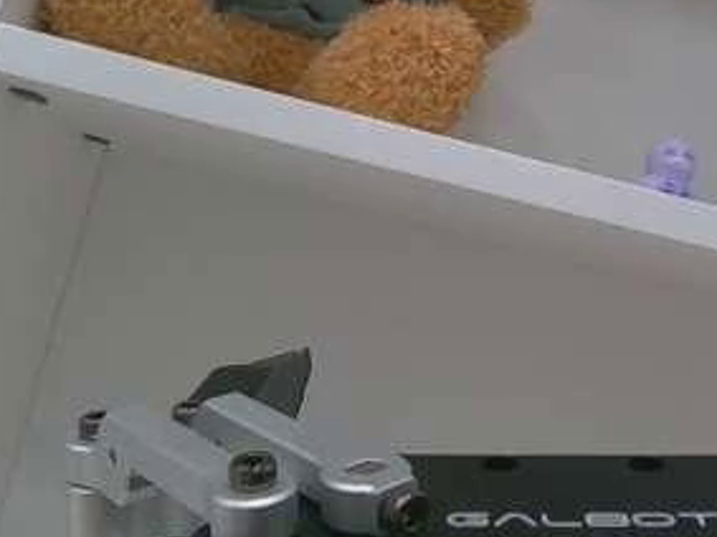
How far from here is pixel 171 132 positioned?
45.0cm

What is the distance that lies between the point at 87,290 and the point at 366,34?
0.28m

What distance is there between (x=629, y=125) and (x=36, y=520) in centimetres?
43.1

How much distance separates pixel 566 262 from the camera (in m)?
0.61

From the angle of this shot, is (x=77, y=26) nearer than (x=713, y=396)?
Yes

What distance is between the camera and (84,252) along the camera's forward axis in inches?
24.58

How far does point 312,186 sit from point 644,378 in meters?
0.25

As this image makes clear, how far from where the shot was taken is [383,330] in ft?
2.05

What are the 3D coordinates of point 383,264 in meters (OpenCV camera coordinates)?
(0.017, -0.003, 0.626)

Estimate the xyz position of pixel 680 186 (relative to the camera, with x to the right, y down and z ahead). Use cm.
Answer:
(15.8, -4.0, 47.3)

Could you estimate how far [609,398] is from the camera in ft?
2.07

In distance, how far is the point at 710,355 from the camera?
2.076ft

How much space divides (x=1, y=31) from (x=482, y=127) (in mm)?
327

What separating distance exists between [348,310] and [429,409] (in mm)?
79

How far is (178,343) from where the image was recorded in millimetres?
623

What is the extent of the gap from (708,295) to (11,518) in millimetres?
439

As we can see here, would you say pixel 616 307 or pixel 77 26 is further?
pixel 616 307

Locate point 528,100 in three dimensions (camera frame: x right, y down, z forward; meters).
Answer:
(0.110, -0.110, 0.635)

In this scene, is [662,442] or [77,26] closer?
[77,26]

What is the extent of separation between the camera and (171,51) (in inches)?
16.94

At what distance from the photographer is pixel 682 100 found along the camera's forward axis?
2.097 feet
